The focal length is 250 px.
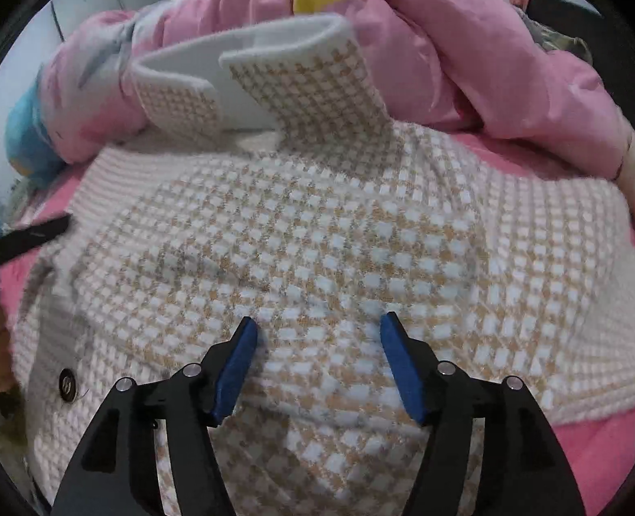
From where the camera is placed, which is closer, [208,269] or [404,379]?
[404,379]

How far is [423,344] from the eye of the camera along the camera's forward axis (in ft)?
0.292

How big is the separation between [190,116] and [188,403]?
214 millimetres

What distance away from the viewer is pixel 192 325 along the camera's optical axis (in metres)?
0.121

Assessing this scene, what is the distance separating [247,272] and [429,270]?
98mm

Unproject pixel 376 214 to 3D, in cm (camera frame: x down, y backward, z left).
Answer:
(-2.5, -13.9, -3.3)

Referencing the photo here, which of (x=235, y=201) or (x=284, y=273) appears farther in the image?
(x=235, y=201)

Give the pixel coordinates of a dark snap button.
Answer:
(68, 385)

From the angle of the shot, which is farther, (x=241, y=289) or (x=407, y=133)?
(x=407, y=133)

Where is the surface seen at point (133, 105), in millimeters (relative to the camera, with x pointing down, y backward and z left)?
(-173, -187, 208)

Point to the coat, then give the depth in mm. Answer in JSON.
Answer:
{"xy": [321, 236], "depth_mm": 141}

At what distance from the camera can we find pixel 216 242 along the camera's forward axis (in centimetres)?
14.5

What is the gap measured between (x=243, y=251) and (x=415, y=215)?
10.0cm

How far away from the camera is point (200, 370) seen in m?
0.073

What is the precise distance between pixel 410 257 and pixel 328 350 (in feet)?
0.207

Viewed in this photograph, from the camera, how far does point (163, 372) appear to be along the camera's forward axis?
0.102 m

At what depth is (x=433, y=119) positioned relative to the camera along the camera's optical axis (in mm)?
180

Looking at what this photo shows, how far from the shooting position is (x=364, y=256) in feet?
0.428

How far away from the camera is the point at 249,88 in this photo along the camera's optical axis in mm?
147
